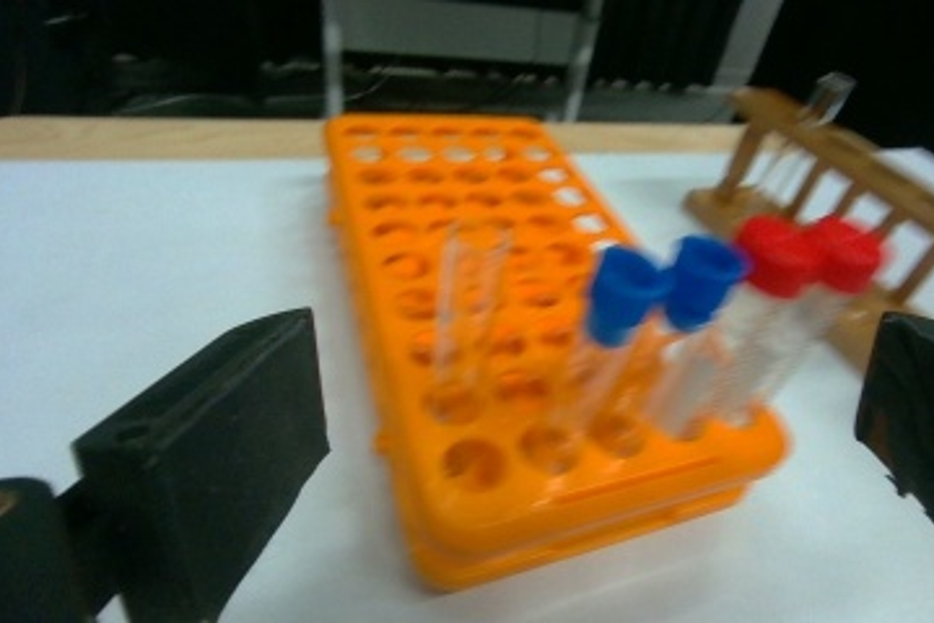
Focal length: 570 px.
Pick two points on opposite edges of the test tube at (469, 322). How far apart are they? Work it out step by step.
Real size ~ 1.4 cm
Edges: (436, 316), (489, 326)
Size in pixels = sqrt((489 - 436)**2 + (326 - 316)**2) = 54 px
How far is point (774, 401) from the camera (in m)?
0.269
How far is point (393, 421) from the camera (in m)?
0.173
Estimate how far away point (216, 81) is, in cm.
151.5
